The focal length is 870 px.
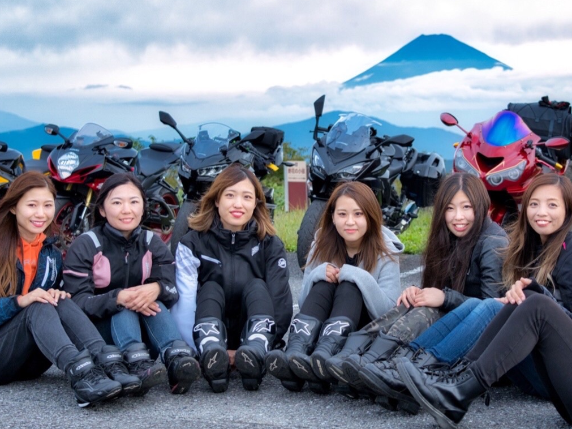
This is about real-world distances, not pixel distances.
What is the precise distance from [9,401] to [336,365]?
154 cm

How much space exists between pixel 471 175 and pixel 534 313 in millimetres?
1345

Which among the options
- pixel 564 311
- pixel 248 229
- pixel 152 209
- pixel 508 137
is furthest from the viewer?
pixel 152 209

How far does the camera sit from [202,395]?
4.20 m

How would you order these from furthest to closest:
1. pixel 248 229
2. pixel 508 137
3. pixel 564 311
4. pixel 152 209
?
pixel 152 209 → pixel 508 137 → pixel 248 229 → pixel 564 311

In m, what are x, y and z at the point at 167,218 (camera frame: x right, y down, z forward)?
(-1.14, 0.04, 8.50)

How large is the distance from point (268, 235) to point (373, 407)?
122 centimetres

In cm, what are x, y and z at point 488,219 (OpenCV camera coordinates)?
(104, 3, 445)

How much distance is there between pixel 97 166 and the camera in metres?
8.22

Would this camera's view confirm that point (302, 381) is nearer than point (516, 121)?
Yes

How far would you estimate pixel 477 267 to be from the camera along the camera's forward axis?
4.35 metres

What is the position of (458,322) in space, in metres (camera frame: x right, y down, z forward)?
(0.77, 0.48, 3.88)

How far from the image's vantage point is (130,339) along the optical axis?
4.21 metres

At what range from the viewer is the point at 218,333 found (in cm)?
428

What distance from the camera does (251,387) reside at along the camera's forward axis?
423cm

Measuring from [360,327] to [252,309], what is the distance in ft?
1.83

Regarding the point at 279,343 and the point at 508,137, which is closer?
the point at 279,343

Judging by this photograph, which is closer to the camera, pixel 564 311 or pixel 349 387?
pixel 564 311

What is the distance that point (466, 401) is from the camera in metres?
3.44

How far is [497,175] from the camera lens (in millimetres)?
6441

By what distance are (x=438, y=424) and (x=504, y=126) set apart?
367 centimetres

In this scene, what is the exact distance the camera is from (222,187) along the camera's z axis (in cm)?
471

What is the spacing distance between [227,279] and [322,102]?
9.98 feet
